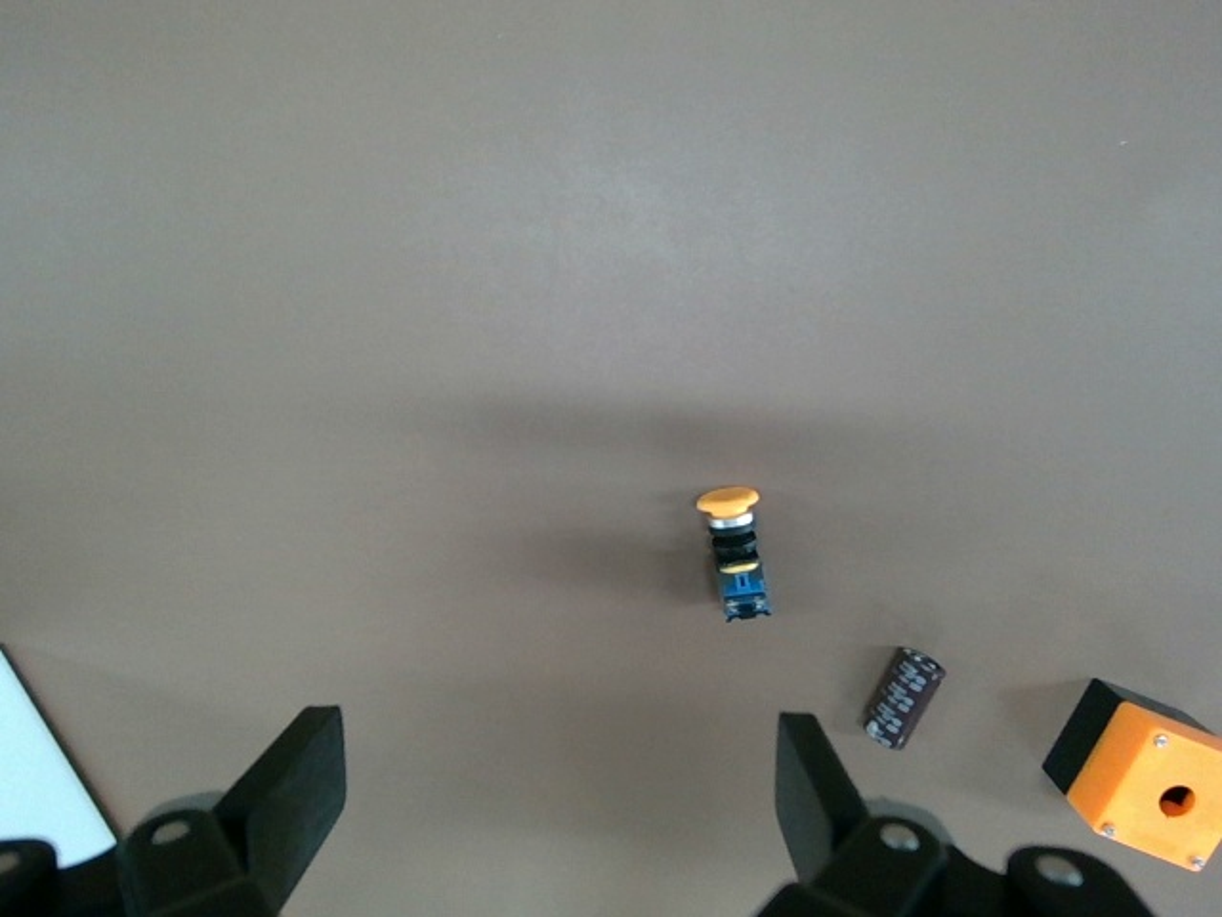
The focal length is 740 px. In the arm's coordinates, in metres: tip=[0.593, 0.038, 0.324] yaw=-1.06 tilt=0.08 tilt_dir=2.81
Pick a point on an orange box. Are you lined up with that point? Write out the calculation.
Orange box: pixel (1148, 772)
Where the gripper would land: (623, 470)
Gap right in the picture ≈ 0.317 m
Gap up in the picture ≈ -0.175 m
Picture right, in the arm's axes = (cos(yaw), sin(yaw)) = (cos(-1.06), sin(-1.06)) = (0.489, -0.872)
Picture up, in the arm's axes = (-sin(yaw), cos(yaw)) = (0.872, 0.489)
Move = gap right × picture right + gap up × picture up = 0.317 × (0.489, -0.872) + (-0.175) × (0.872, 0.489) = (0.002, -0.362) m
Goal = tip + move = (0.593, 0.038) + (0.002, -0.362) = (0.595, -0.324) m
Length of the move = √(0.002² + (-0.362)²) = 0.362 m
Lined up (within 0.02 m)? 0.362 ≥ 0.02, so no
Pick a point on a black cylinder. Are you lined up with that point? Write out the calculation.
Black cylinder: pixel (907, 690)
Where the gripper would land: (623, 470)
Gap right in the picture ≈ 0.184 m
Gap up in the picture ≈ -0.142 m
Picture right, in the arm's axes = (cos(yaw), sin(yaw)) = (cos(-1.06), sin(-1.06)) = (0.489, -0.872)
Picture up, in the arm's axes = (-sin(yaw), cos(yaw)) = (0.872, 0.489)
Move = gap right × picture right + gap up × picture up = 0.184 × (0.489, -0.872) + (-0.142) × (0.872, 0.489) = (-0.034, -0.230) m
Goal = tip + move = (0.593, 0.038) + (-0.034, -0.230) = (0.559, -0.192) m
Length of the move = √((-0.034)² + (-0.230)²) = 0.232 m
Lined up (within 0.02 m)? 0.232 ≥ 0.02, so no
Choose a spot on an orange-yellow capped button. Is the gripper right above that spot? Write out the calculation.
Orange-yellow capped button: pixel (736, 554)
Where the gripper would land: (623, 470)
Gap right in the picture ≈ 0.070 m
Gap up in the picture ≈ -0.049 m
Picture right, in the arm's axes = (cos(yaw), sin(yaw)) = (cos(-1.06), sin(-1.06)) = (0.489, -0.872)
Picture up, in the arm's axes = (-sin(yaw), cos(yaw)) = (0.872, 0.489)
Move = gap right × picture right + gap up × picture up = 0.070 × (0.489, -0.872) + (-0.049) × (0.872, 0.489) = (-0.008, -0.085) m
Goal = tip + move = (0.593, 0.038) + (-0.008, -0.085) = (0.585, -0.047) m
Length of the move = √((-0.008)² + (-0.085)²) = 0.085 m
Lined up (within 0.02 m)? 0.085 ≥ 0.02, so no
